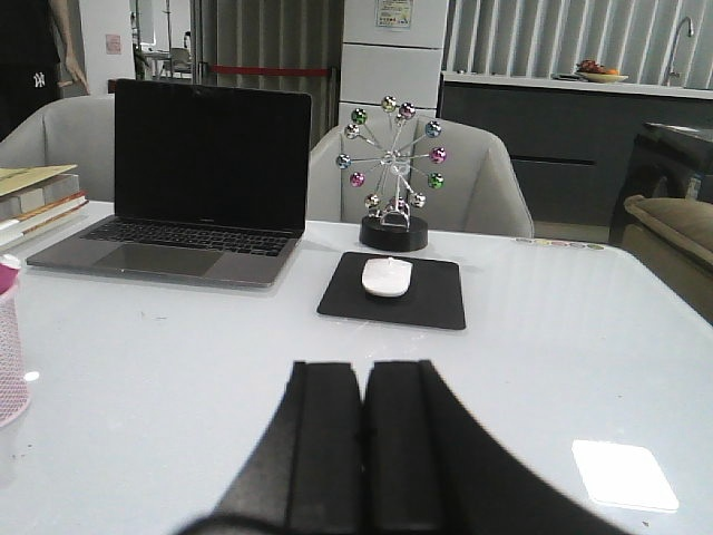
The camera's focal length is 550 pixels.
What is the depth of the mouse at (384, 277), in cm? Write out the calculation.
True size ≈ 5.7 cm
Endpoints: (362, 277), (410, 277)
Size in pixels = 410 − 362 = 48 px
Distance from the camera = focal length × true size ÷ size in pixels = 550 × 5.7 ÷ 48 = 65.3 cm
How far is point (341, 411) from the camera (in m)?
0.096
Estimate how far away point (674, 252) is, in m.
1.398
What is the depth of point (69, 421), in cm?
41.3
